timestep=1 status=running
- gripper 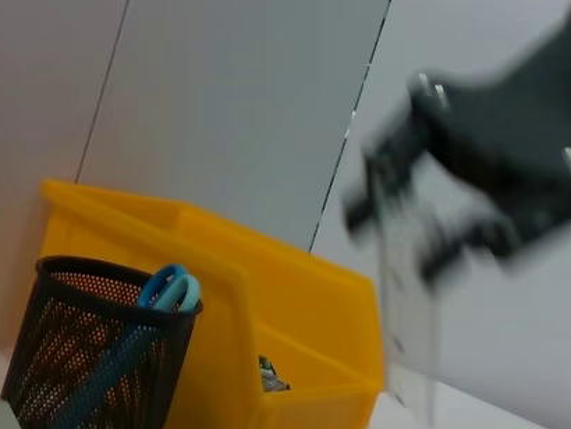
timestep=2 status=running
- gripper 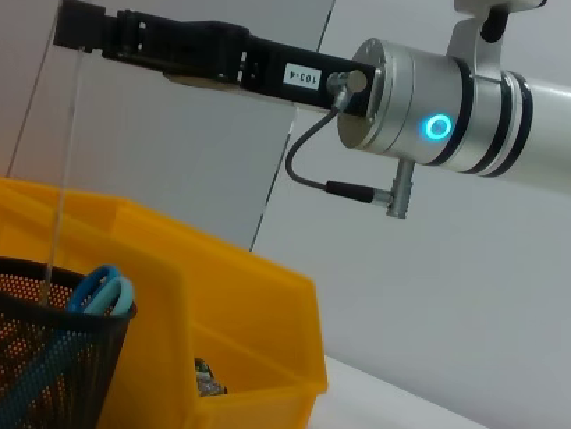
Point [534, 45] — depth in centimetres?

83.9cm.

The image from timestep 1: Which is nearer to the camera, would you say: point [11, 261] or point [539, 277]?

Point [11, 261].

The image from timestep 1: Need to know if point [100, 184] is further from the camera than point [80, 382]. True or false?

True.

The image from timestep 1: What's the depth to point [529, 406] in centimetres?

84.7cm.

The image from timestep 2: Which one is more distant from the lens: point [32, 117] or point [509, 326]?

Point [509, 326].

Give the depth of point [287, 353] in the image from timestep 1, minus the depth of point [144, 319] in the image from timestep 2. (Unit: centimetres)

12.7cm.

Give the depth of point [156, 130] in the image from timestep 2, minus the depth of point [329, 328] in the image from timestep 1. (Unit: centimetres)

12.6cm.

